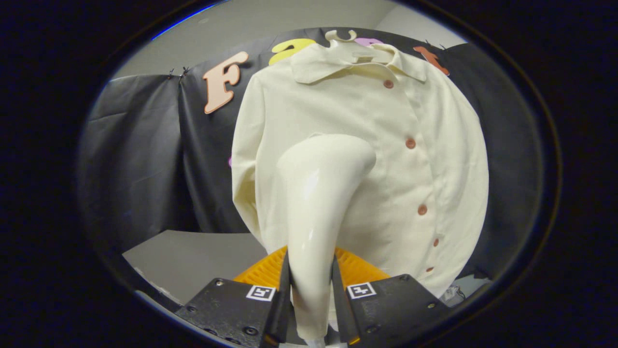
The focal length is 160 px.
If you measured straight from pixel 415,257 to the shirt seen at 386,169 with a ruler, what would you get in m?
0.155

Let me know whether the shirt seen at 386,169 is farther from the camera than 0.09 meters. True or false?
true

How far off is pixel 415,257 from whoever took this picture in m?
0.165

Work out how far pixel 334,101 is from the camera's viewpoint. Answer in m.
0.164

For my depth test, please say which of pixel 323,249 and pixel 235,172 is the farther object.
pixel 235,172

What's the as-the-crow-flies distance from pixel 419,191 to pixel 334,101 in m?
0.163

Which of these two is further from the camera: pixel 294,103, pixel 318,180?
pixel 294,103

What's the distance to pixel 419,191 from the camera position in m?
0.165

